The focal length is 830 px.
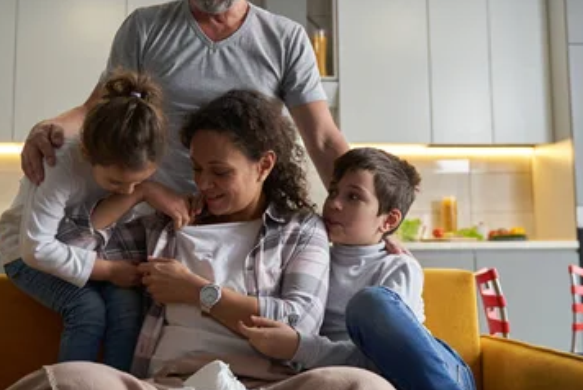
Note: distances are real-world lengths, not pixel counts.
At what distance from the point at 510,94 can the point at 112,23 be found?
2334 millimetres

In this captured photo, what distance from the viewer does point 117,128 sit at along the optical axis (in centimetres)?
163

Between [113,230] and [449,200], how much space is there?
3.43 meters

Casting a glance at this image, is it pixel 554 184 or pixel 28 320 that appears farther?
pixel 554 184

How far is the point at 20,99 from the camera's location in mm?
4555

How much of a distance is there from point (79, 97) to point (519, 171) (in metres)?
2.69

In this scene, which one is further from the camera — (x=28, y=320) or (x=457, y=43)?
(x=457, y=43)

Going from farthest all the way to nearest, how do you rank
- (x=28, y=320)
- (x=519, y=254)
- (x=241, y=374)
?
(x=519, y=254) → (x=28, y=320) → (x=241, y=374)

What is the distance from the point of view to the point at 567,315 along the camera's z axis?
4.46 meters

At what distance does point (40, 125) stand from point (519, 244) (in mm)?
3193

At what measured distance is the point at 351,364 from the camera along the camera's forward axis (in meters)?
1.60

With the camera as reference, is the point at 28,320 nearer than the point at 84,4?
Yes

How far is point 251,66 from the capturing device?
6.51ft

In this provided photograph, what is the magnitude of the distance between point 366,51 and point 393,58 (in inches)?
6.6

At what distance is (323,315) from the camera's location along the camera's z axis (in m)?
1.71

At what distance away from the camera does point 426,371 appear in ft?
4.83

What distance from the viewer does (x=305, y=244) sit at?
66.9 inches

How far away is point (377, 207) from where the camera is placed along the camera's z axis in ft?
5.90

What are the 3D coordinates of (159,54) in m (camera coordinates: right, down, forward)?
(-0.32, -0.34, 1.97)

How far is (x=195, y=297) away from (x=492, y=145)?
3541mm

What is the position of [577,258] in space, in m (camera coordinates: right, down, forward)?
(1.54, 0.34, 4.49)

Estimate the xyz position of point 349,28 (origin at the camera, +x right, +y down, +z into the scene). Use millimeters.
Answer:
(337, -963, 4763)

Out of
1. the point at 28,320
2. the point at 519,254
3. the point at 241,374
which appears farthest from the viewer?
the point at 519,254
